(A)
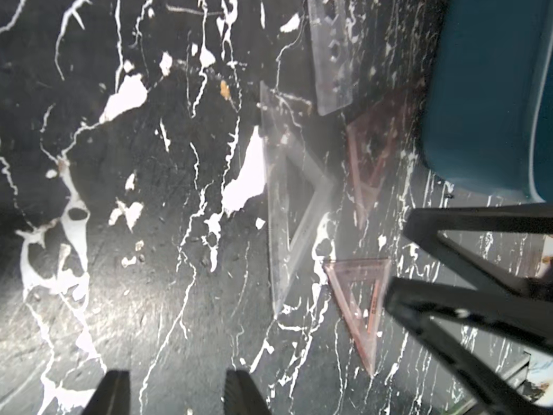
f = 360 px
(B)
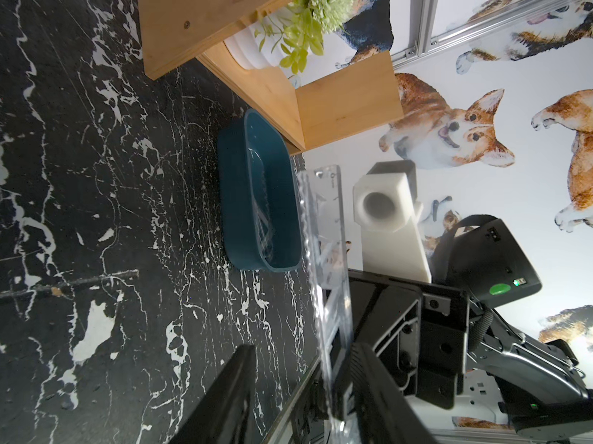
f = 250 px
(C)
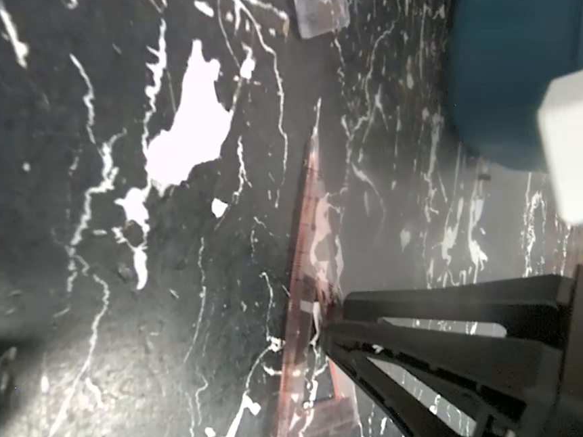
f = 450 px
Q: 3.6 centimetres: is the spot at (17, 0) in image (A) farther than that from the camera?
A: Yes
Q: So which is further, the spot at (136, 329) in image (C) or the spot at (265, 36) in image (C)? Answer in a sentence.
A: Looking at the spot at (136, 329) in image (C) and the spot at (265, 36) in image (C), the one further back is the spot at (265, 36) in image (C).
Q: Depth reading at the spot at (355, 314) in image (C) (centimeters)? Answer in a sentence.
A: The distance between the lens and the spot at (355, 314) in image (C) is 20.1 centimetres.
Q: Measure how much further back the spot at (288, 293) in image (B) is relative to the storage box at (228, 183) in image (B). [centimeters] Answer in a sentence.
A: Depth-wise, the spot at (288, 293) in image (B) exceeds the storage box at (228, 183) in image (B) by 16.8 centimetres.
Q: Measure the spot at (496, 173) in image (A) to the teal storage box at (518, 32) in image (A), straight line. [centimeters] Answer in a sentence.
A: The direct distance between the spot at (496, 173) in image (A) and the teal storage box at (518, 32) in image (A) works out to 8.1 centimetres.
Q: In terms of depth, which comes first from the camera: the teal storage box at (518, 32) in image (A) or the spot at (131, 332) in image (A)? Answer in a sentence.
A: The teal storage box at (518, 32) in image (A) and the spot at (131, 332) in image (A) differ in depth, and the closer of them is the spot at (131, 332) in image (A).
